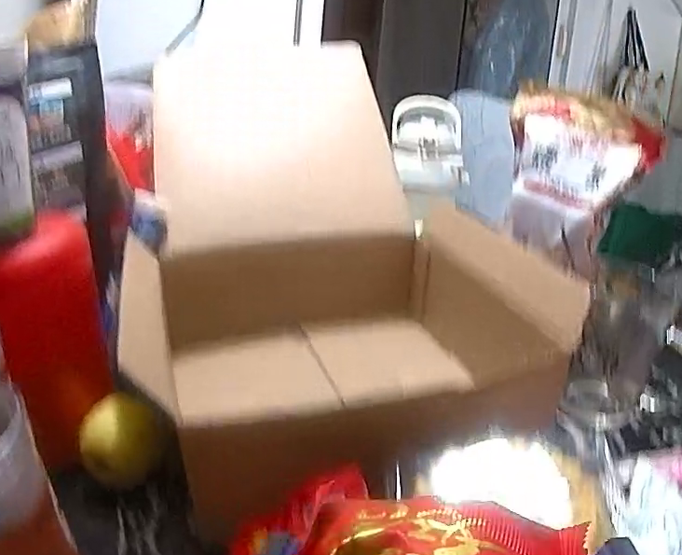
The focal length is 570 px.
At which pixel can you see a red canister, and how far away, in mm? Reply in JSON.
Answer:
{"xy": [42, 322], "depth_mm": 310}

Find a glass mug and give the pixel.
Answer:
(622, 360)

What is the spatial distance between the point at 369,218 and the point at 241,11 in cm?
75.1

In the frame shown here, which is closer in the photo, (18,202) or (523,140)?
(18,202)

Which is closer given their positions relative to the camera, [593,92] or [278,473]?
[278,473]

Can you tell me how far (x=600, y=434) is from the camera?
381 mm

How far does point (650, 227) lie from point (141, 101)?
6.916 ft

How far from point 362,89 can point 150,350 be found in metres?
0.405

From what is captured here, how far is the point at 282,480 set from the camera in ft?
0.928

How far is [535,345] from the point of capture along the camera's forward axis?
0.366 metres

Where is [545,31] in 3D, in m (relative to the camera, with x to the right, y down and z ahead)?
(0.759, -1.025, 2.053)

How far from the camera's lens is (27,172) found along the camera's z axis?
0.298 metres

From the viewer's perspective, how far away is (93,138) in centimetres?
43.1

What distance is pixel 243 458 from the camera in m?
0.271

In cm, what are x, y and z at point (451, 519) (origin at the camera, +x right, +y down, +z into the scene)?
(2.0, 4.4, 9.7)

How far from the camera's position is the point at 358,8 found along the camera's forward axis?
376.2cm

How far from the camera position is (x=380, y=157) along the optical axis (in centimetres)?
55.8

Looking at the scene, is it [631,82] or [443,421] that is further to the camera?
[631,82]

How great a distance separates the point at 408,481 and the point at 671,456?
0.739ft
